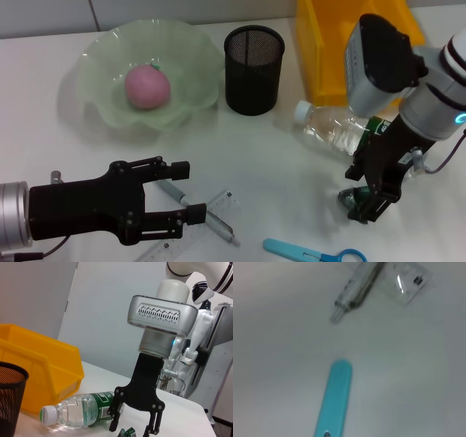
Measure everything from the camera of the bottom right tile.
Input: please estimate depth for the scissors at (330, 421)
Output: The camera is 0.221 m from the scissors at (330, 421).
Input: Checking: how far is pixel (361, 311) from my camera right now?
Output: 0.249 m or so.
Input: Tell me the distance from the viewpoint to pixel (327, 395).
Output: The camera is 0.228 m from pixel (327, 395).
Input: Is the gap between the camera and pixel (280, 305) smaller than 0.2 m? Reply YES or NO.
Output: NO
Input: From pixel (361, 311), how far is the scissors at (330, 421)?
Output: They're about 0.079 m apart.
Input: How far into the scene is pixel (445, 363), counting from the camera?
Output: Around 0.229 m.
